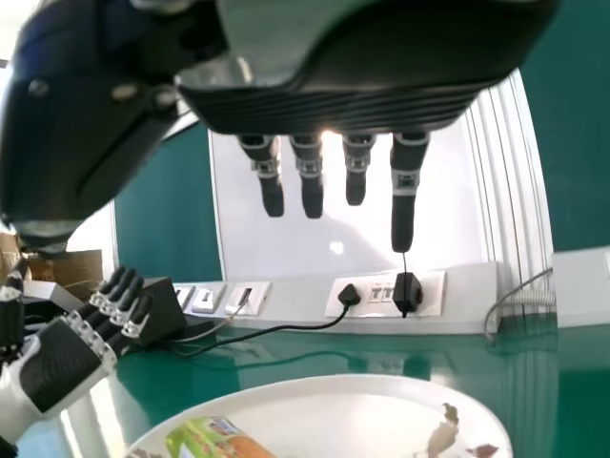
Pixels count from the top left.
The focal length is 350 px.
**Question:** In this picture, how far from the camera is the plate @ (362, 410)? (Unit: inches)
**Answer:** 12.3

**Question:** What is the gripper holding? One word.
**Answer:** Nothing

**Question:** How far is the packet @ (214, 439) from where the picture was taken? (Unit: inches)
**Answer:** 7.9

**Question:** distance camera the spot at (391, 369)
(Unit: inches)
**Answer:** 16.6

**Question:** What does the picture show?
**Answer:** A robotic hand hangs over a white plate with a colourful packet on it, with another robotic hand off to the left.

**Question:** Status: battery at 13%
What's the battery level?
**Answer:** The battery is at 13%.

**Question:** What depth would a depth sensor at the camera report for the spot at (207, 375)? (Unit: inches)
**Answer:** 19.2

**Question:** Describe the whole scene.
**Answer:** A dark robotic hand with its fingers pointing down is seen close up above a glossy green surface, where a white plate holds a green and orange packet and some small brownish bits. Another black and white robotic hand is at the left. Behind them are wall sockets with plugs and cables, a white panel and green wall sections.

